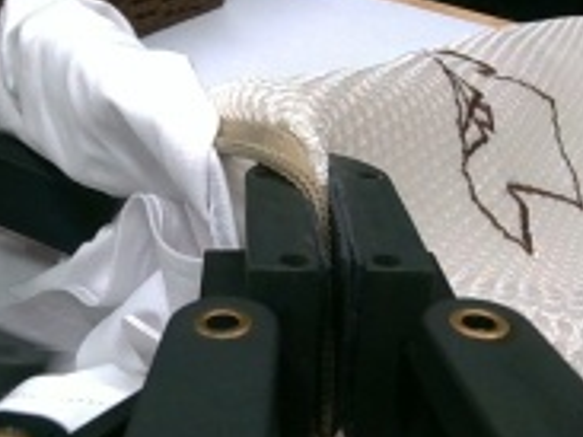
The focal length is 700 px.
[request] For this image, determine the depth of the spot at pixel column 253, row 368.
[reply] 6.7 cm
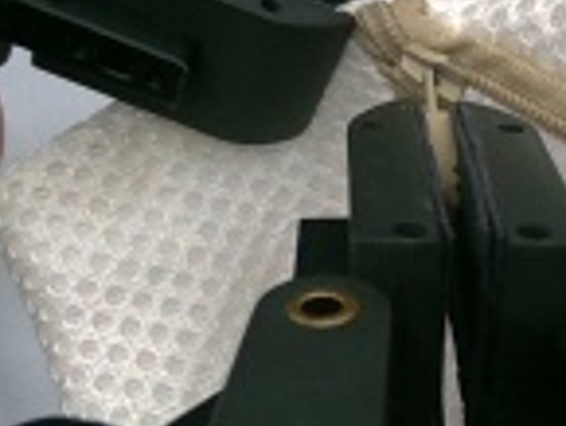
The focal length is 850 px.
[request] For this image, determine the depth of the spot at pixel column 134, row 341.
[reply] 12.2 cm
